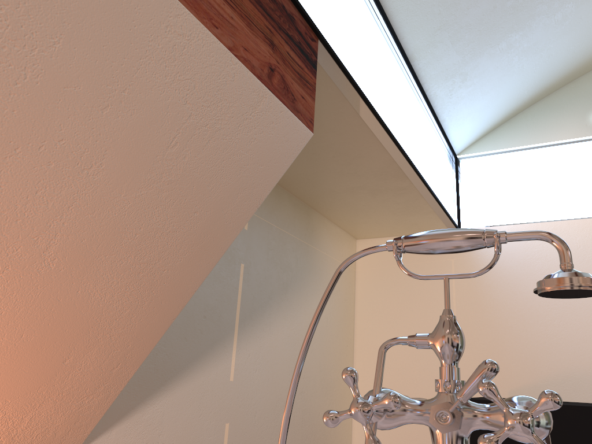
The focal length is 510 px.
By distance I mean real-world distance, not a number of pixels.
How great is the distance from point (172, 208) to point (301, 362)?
0.78m

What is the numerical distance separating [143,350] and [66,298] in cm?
40

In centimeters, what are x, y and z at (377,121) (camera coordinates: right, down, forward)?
(35, -53, 223)

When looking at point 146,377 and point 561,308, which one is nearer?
point 146,377

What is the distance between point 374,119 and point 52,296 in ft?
4.94

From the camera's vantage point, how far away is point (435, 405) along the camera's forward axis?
570mm

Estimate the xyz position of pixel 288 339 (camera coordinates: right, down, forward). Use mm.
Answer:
(-42, 564, 2972)

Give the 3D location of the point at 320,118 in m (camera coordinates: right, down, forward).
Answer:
(0.11, -0.54, 2.24)

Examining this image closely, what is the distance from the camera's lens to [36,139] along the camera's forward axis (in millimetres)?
1001

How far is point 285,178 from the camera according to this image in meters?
2.92

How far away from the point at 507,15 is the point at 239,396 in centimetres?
254

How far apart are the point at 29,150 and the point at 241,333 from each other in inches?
66.6

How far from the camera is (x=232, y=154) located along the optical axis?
4.56 feet

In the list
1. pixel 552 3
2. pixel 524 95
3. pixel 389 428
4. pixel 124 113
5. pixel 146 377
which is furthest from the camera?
pixel 524 95

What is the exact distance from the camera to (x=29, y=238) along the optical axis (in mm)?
1105

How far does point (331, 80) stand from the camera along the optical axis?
1953mm

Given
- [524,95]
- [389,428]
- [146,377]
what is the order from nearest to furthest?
1. [389,428]
2. [146,377]
3. [524,95]

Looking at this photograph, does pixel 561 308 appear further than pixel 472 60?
Yes

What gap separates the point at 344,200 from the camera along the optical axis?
322cm

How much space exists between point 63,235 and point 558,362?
3.09m

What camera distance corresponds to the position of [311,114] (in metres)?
1.60

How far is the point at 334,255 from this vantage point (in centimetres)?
367

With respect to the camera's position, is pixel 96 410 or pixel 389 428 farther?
pixel 96 410
